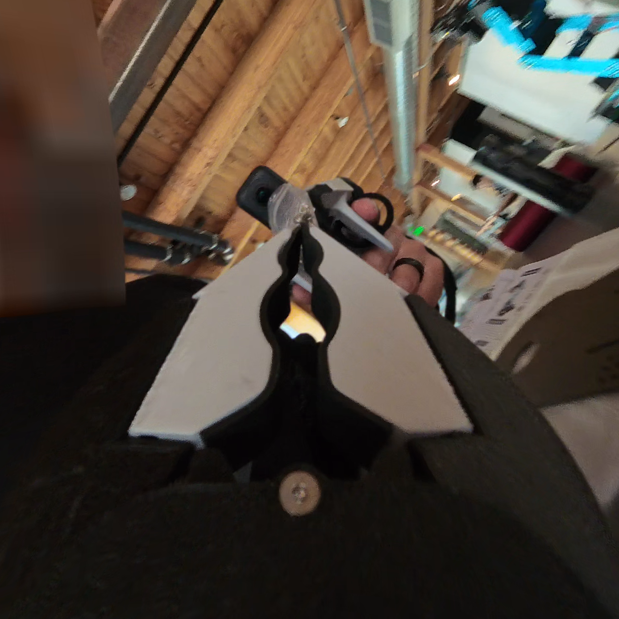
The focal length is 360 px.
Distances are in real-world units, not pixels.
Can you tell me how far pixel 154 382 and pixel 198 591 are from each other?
3.8 centimetres

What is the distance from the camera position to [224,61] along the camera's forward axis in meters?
2.634

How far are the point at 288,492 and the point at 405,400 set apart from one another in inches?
1.10

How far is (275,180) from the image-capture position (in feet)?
1.018

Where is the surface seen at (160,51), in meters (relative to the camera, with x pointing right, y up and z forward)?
(-0.833, 1.446, 1.818)

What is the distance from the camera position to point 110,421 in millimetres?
68

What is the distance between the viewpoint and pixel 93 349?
0.947 ft

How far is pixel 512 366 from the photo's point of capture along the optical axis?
0.378 meters

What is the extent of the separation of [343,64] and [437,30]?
156.53 inches

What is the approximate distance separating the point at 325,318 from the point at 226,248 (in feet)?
11.881

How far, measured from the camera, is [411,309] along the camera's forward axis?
9.2cm

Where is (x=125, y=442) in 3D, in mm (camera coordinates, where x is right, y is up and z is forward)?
(-32, -22, 65)

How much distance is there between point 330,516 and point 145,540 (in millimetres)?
24

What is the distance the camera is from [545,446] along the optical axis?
0.065 m

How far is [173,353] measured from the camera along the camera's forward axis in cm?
8.0

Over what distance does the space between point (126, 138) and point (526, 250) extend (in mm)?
2639

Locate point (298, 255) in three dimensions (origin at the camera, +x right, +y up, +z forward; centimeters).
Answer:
(-0.4, 2.0, 12.9)

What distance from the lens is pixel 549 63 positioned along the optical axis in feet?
1.400
